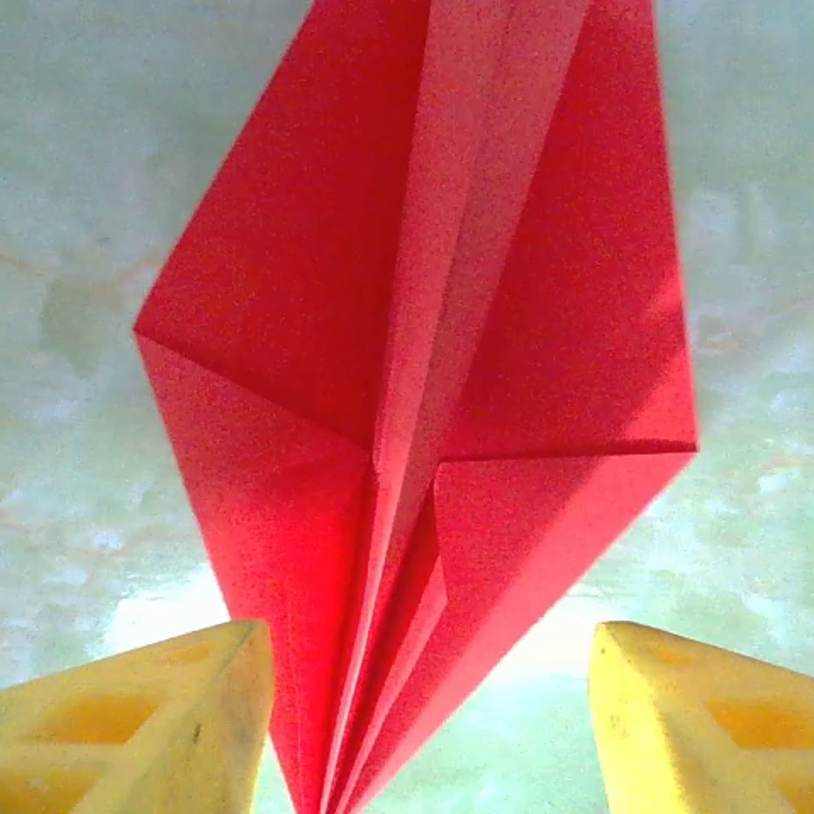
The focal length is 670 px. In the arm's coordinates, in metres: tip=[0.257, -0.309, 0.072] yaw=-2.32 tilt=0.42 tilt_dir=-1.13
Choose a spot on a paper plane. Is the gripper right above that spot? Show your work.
Paper plane: at (423, 338)
Going straight down, the gripper lands at: (403, 543)
Error right in the picture: about 0.003 m
Error up in the picture: about 0.040 m
Picture right, in the arm's axes = (cos(yaw), sin(yaw)) = (cos(-2.32), sin(-2.32)) = (-0.681, -0.732)
Picture up, in the arm's axes = (-sin(yaw), cos(yaw)) = (0.732, -0.681)
Move = error right * picture right + error up * picture up = 0.003 * (-0.681, -0.732) + 0.040 * (0.732, -0.681) = (0.027, -0.029) m
Target = tip + move = (0.257, -0.309) + (0.027, -0.029) = (0.284, -0.338) m
Distance to move = sqrt(0.027^2 + (-0.029)^2) = 0.040 m
Lined up (within 0.02 m)? 0.040 >= 0.02, so no
